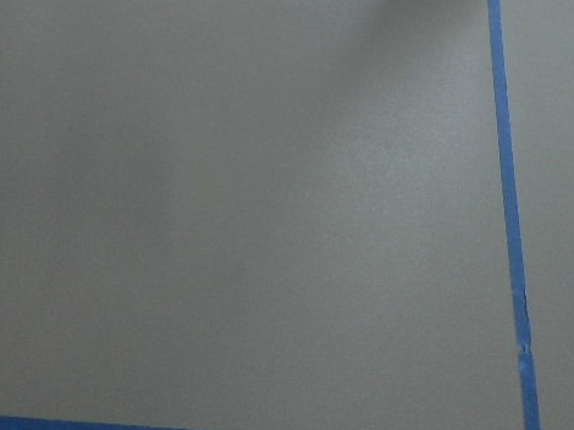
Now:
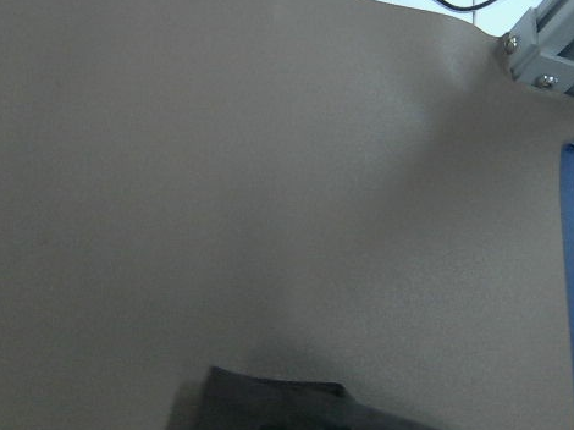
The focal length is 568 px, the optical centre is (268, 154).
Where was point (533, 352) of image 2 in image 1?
[471, 84]
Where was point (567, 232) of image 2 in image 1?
[492, 19]
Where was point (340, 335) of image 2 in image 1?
[362, 81]
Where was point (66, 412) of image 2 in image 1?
[226, 125]
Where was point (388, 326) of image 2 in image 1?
[388, 76]
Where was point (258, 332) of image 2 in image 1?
[317, 83]
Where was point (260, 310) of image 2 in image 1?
[316, 72]
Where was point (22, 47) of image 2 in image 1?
out of view
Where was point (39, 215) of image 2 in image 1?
[184, 31]
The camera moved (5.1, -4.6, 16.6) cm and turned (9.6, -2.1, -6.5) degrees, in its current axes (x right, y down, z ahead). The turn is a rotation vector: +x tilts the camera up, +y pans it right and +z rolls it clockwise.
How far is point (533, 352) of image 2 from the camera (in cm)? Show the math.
In image 1: (471, 84)
Lens distortion: small
Corrected for the turn = (471, 84) rotated by (-9.6, 2.1, 6.5) degrees = (495, 204)
Disparity in y = 204 − 352 = -148 px
Pixels from centre = 204 − 154 = 50 px
Depth = (focal length × move down − pixels from centre × move ahead) ÷ disparity = (568 × (-4.6) − 50 × 16.6) ÷ (-148) = (-2612.8 − 830) ÷ (-148) = -3442.8 ÷ (-148) = 23.3 cm
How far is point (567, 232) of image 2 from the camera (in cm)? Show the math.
In image 1: (492, 19)
Lens distortion: small
Corrected for the turn = (492, 19) rotated by (-9.6, 2.1, 6.5) degrees = (520, 142)
Disparity in y = 142 − 232 = -90 px
Pixels from centre = 142 − 154 = -12 px
Depth = (focal length × move down − pixels from centre × move ahead) ÷ disparity = (568 × (-4.6) − (-12) × 16.6) ÷ (-90) = (-2612.8 − (-199.2)) ÷ (-90) = -2413.6 ÷ (-90) = 26.8 cm
